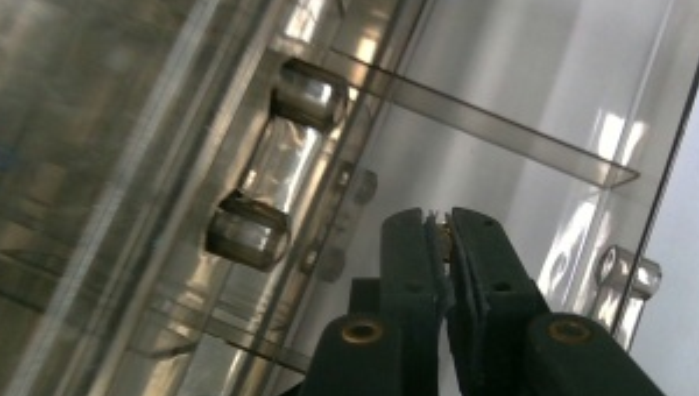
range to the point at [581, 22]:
18 centimeters
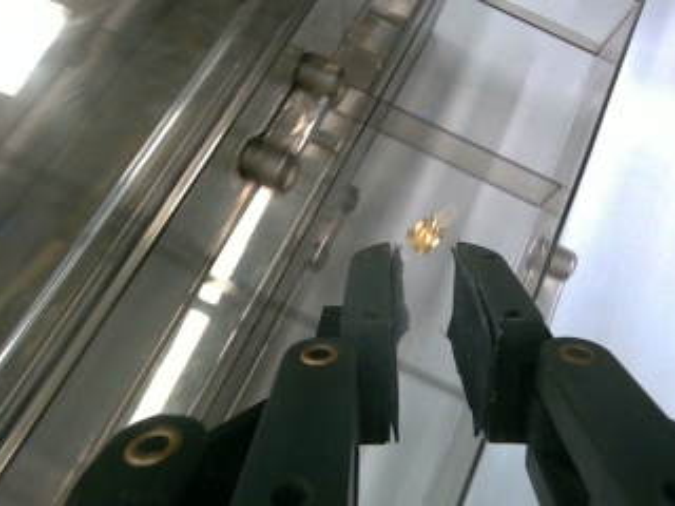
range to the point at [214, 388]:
18 centimeters
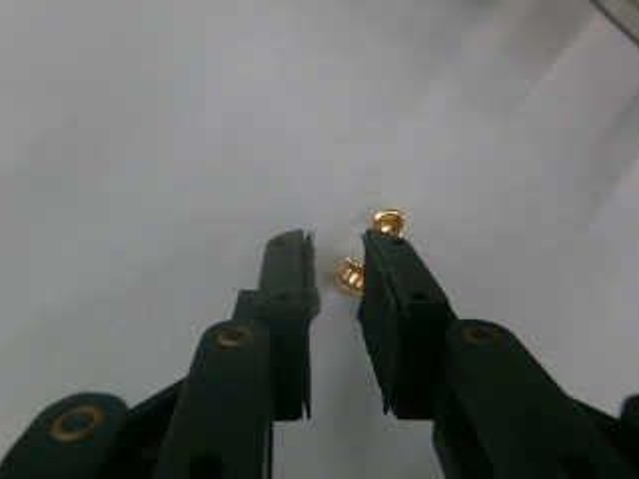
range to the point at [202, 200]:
13 centimeters
